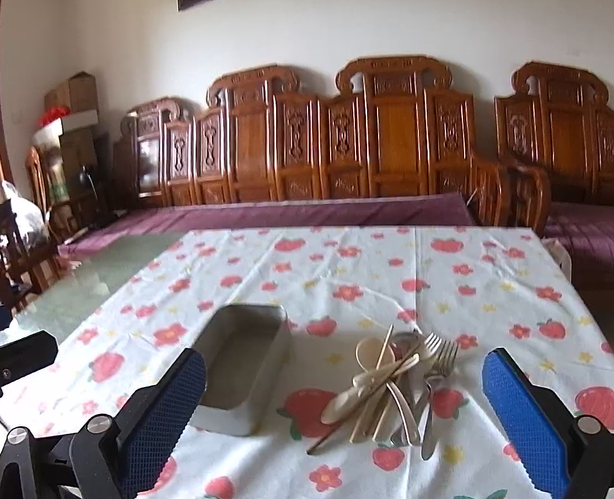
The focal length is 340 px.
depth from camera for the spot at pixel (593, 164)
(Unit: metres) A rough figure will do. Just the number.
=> 1.10
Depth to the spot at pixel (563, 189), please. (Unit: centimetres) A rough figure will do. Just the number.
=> 118
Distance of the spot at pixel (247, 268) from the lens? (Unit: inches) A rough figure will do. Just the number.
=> 30
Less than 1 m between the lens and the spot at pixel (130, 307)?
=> yep
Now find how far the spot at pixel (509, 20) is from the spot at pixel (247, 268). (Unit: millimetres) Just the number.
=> 1534
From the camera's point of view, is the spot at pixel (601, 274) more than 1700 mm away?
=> nope
